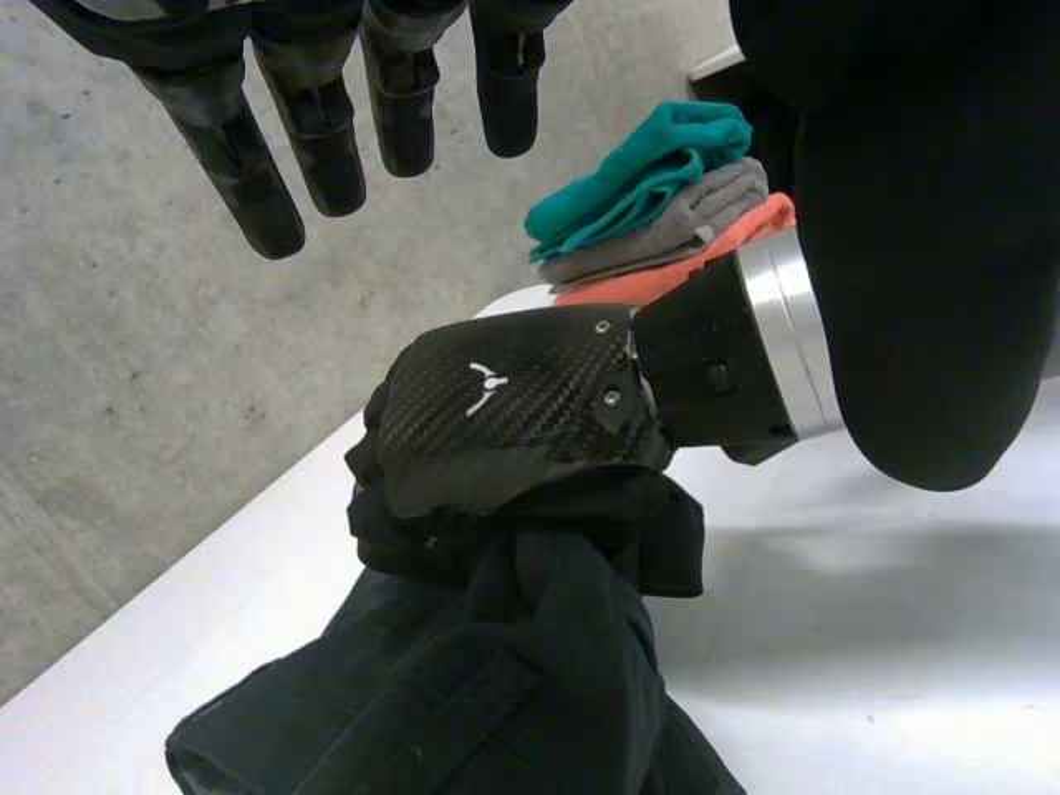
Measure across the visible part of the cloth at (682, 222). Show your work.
True size ~ 21.6 cm
Opposite edges: (569, 284), (766, 178)
Apparent size = sqrt((766 - 569)**2 + (284 - 178)**2) = 224 px
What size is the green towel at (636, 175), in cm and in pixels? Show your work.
True size ~ 23.1 cm
Opposite edges: (535, 248), (734, 107)
Apparent size = sqrt((734 - 535)**2 + (248 - 107)**2) = 244 px
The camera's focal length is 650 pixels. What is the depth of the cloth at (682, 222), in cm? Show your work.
Distance from the camera = focal length * true size / apparent size = 650 * 21.6 / 224 = 62.7 cm
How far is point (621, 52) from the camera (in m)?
1.377
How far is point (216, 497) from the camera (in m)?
0.661
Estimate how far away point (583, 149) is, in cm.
123.5
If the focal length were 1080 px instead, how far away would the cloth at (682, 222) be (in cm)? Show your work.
Distance from the camera = focal length * true size / apparent size = 1080 * 21.6 / 224 = 104.1 cm
